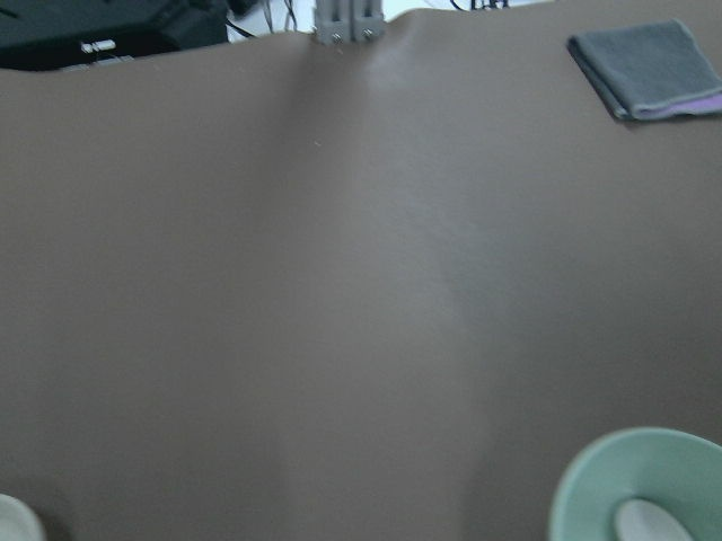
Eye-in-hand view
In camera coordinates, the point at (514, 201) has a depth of 43.0 cm.
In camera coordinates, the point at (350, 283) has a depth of 38.6 cm.
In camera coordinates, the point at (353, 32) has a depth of 52.5 cm.
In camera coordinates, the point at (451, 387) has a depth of 34.5 cm.
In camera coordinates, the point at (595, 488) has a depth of 28.9 cm.
